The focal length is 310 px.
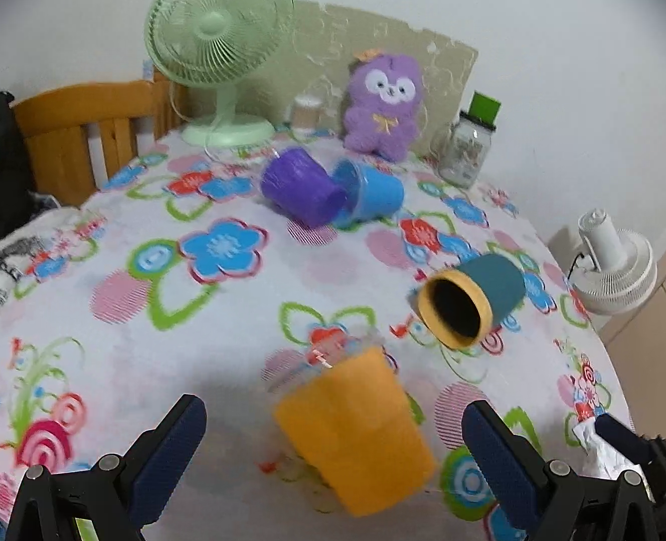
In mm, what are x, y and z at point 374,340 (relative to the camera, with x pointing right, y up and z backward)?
(32, -53, -231)

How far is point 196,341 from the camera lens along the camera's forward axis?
0.653ft

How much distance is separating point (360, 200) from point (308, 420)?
22.5cm

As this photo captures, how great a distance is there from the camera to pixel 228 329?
21.2cm

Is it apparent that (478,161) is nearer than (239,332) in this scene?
No

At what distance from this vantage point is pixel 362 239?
12.95 inches

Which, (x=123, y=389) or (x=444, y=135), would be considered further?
(x=444, y=135)

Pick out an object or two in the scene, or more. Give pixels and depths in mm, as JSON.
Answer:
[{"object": "floral table", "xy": [228, 375], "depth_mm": 186}]

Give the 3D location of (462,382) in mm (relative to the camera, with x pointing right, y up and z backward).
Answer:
(103, -86, -216)

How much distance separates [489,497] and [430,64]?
686mm

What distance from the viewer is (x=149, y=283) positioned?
22.8 cm

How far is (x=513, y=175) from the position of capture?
2.139ft

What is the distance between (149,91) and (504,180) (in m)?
0.836

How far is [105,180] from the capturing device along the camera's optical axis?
2.093 feet

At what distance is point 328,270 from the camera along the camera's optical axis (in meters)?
0.281

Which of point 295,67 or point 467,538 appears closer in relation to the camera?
point 467,538

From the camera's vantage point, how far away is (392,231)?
35.5 centimetres

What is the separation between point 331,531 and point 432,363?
0.480 ft
